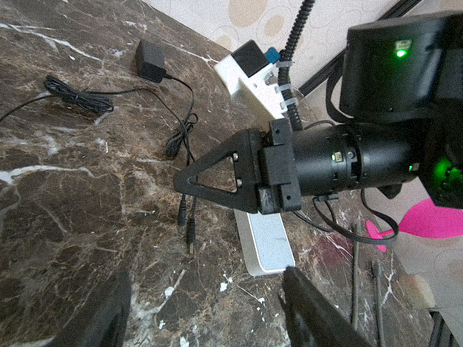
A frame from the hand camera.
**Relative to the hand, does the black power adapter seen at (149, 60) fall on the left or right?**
left

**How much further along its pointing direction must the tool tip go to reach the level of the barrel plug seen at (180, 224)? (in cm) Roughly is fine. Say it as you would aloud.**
twelve centimetres

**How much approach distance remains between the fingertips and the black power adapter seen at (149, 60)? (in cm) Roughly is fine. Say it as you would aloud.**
twenty-six centimetres

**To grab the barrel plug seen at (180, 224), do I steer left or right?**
left

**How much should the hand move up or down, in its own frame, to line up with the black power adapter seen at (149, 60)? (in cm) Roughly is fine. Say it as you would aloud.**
up by seven centimetres

